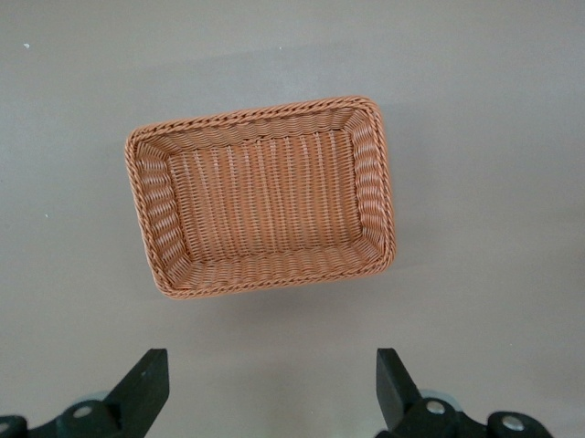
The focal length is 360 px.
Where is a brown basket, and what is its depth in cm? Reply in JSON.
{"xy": [135, 183], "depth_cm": 46.9}
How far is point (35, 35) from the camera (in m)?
0.488
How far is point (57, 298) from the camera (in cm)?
56.0
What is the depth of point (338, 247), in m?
0.541
